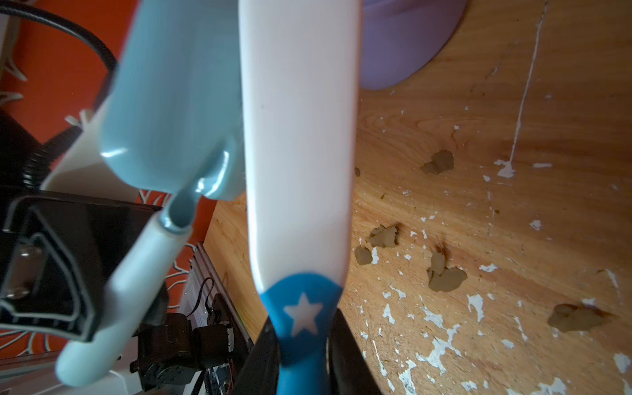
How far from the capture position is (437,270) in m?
0.21

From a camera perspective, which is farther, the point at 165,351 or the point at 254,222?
the point at 165,351

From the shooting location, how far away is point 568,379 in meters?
0.15

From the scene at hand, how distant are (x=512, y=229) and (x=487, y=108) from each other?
10.3 centimetres

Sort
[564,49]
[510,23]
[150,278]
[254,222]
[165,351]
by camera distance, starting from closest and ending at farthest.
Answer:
[254,222], [150,278], [564,49], [510,23], [165,351]

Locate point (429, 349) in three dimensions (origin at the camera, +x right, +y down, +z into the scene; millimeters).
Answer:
(101, 126, 210)

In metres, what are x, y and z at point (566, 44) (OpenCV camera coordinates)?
(0.197, -0.112, 0.185)

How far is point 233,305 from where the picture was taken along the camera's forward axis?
45.2 cm

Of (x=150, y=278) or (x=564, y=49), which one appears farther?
(x=564, y=49)

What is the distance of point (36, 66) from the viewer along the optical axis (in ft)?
1.25

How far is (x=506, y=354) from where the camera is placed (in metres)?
0.18

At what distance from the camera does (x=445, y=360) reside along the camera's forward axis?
20.1 cm

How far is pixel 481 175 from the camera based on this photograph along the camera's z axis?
208 mm

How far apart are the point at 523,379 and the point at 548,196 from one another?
123 mm

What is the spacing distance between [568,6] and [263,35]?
0.28 meters

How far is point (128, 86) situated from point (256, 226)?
0.180 ft

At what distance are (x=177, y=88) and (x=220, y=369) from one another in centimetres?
49.2

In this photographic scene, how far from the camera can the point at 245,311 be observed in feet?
1.38

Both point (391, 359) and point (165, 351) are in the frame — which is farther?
point (165, 351)

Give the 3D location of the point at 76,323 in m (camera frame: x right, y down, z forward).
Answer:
(-0.106, 0.052, 0.097)

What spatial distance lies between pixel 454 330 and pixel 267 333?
0.20 meters

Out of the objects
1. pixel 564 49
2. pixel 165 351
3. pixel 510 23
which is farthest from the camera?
pixel 165 351

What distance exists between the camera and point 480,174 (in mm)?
208
